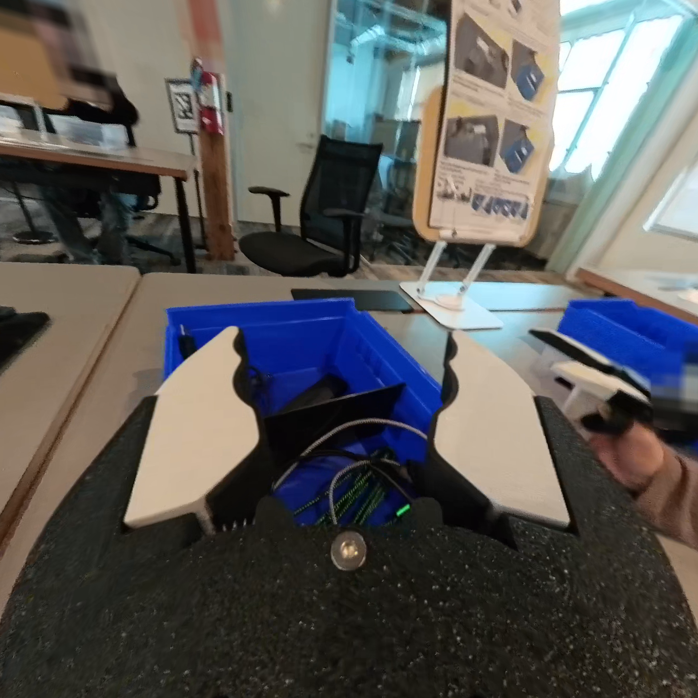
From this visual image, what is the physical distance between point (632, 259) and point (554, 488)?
4.937 m

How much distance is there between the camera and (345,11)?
2.854 m

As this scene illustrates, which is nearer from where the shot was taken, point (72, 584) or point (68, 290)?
point (72, 584)

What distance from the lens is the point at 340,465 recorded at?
0.293 metres

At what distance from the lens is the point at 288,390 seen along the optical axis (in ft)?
1.205

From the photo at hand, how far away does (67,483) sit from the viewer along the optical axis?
0.239m

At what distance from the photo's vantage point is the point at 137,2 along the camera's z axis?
7.890 feet

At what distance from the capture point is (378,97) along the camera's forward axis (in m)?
3.349

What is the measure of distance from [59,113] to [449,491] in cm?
224.9

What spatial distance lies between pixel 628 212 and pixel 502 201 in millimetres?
4405

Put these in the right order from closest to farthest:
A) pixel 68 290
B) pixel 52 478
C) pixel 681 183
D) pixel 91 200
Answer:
pixel 52 478 < pixel 68 290 < pixel 91 200 < pixel 681 183

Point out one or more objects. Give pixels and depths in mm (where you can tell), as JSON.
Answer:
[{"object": "usb cables", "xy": [355, 464]}, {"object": "blue bin", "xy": [396, 355], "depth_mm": 304}, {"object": "white stand", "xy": [449, 306], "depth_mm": 664}, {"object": "black mat", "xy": [382, 300], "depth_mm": 652}, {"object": "black divider", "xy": [332, 411], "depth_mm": 268}]

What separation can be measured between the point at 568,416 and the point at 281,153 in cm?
391.3

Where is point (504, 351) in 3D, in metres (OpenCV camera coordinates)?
(0.292, 0.005, 0.549)

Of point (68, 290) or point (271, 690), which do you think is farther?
point (68, 290)

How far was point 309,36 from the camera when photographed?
9.354ft

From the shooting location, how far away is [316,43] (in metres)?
2.892

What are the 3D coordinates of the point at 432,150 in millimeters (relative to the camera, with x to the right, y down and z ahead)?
(139, -332, 491)
